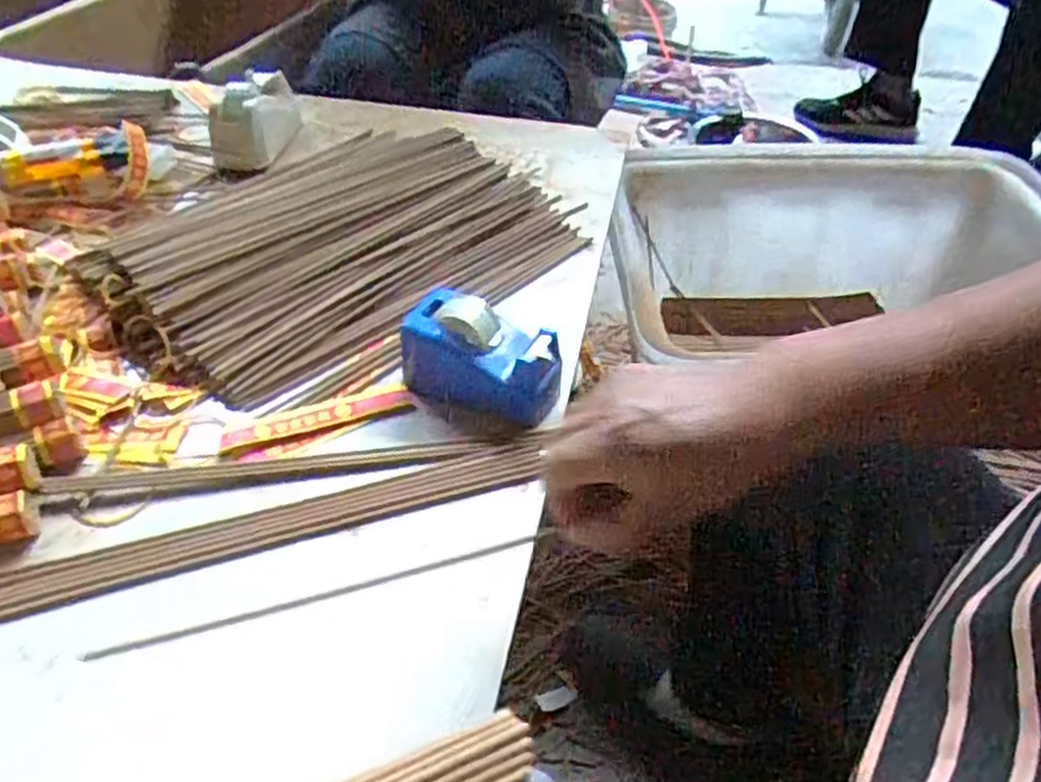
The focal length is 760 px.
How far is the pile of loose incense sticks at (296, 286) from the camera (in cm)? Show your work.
Edge pixels: (128, 355), (535, 184)
Actual span ≈ 36.3 cm
Span in pixels = √((535 − 128)² + (355 − 184)²) = 441 px
Distance from the camera = focal length × actual span / span in pixels = 760 × 36.3 / 441 = 62.6 cm
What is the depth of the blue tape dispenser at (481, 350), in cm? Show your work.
Edge pixels: (400, 338), (561, 376)
Actual span ≈ 10.6 cm
Span in pixels = √((561 − 400)² + (376 − 338)²) = 165 px
Distance from the camera = focal length × actual span / span in pixels = 760 × 10.6 / 165 = 48.8 cm
